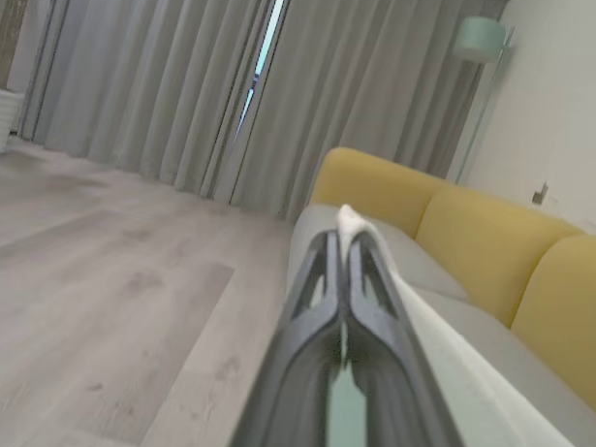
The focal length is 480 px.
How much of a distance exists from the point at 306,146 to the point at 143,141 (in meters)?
1.13

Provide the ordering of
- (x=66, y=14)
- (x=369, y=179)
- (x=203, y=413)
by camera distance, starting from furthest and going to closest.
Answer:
(x=66, y=14) → (x=369, y=179) → (x=203, y=413)

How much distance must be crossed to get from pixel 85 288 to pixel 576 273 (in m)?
1.41

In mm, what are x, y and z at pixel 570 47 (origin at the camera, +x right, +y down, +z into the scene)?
(1313, -850, 2141)

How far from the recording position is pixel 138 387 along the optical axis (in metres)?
1.13

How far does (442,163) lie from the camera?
3387 millimetres

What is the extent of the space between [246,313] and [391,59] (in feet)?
7.52

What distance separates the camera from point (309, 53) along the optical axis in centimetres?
324.8

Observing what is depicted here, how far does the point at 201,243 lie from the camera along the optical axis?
2329mm

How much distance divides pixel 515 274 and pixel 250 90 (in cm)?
240.0

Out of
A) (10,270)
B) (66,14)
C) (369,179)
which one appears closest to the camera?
(10,270)

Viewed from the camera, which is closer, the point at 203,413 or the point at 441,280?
the point at 203,413

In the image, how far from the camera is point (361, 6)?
10.500 ft

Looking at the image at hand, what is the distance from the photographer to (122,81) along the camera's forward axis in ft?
10.81

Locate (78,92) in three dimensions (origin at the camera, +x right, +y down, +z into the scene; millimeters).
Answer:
(-1482, -888, 3288)

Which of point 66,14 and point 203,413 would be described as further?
point 66,14

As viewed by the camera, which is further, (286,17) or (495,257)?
(286,17)

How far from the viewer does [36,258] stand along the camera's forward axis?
1613 millimetres

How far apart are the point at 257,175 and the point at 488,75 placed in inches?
69.47

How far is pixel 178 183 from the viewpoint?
3.34 metres

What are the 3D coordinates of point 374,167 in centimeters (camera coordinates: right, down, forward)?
(41.4, -30.5, 253.2)

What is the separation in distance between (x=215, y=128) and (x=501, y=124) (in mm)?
1872

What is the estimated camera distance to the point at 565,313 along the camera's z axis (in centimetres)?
115.1
